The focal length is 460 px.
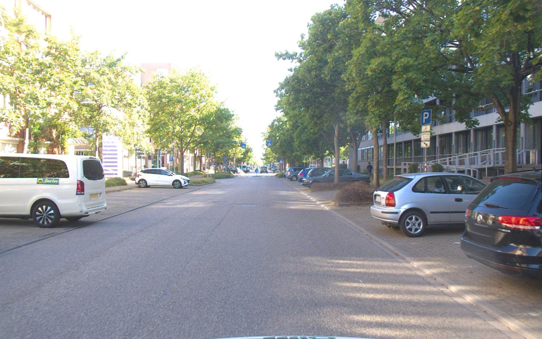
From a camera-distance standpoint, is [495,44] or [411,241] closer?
[495,44]

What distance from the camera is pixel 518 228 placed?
536cm

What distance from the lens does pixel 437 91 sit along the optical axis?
65.5ft

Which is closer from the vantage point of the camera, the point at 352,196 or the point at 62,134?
the point at 352,196

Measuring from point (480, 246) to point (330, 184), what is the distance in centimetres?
2379

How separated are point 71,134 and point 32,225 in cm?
2832

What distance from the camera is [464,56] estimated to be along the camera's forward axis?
15.5m

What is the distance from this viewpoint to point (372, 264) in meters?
7.54

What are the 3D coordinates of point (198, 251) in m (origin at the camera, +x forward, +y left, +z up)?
(8.61, 1.45, -1.51)

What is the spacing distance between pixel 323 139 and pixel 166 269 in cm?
4378

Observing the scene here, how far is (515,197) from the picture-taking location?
5.54 metres

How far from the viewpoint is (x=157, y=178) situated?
1354 inches

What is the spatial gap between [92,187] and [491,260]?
10343 millimetres

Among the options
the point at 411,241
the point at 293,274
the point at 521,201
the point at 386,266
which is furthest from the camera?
the point at 411,241

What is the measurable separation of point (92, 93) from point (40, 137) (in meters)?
7.49

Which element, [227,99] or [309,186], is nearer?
[309,186]

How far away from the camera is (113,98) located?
125 ft

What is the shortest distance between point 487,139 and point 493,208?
35863 millimetres

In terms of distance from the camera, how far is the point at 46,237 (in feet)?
34.6

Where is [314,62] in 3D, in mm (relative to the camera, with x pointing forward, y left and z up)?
(17807, -1539, 3863)

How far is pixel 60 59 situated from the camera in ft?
81.6

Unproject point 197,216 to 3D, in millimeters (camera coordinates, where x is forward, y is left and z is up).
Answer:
(14898, 2554, -1540)

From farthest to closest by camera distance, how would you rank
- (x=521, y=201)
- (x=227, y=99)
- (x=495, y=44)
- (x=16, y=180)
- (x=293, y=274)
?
(x=227, y=99), (x=16, y=180), (x=495, y=44), (x=293, y=274), (x=521, y=201)
